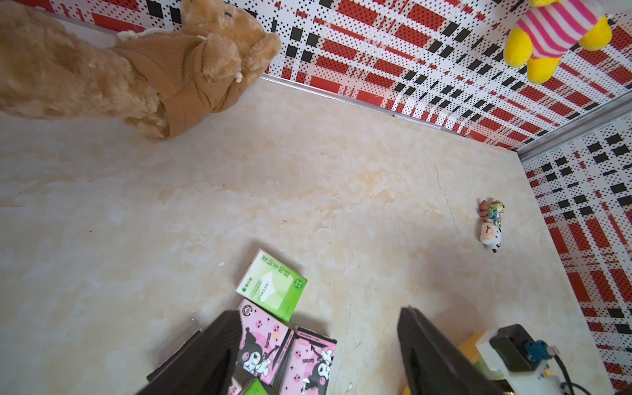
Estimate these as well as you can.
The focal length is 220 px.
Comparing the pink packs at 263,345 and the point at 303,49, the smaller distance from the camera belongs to the pink packs at 263,345.
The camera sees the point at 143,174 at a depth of 287 millimeters.
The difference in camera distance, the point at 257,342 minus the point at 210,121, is -104 millimeters.
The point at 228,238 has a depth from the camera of 297 millimeters.
